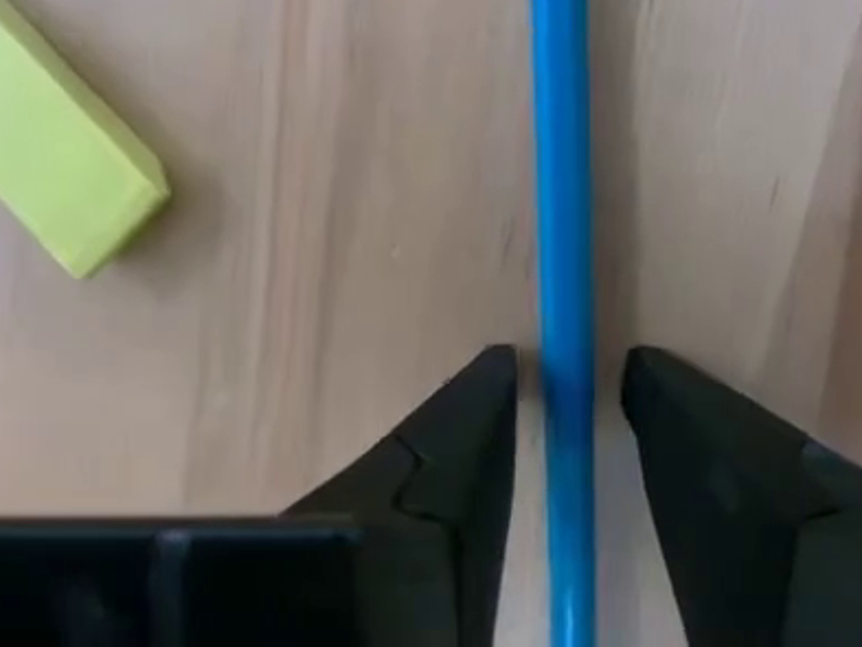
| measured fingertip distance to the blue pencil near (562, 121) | 4.1 centimetres. |
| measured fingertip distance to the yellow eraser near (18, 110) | 9.4 centimetres. |
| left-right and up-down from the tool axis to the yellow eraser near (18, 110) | Left: 8.4 centimetres, up: 4.0 centimetres. |
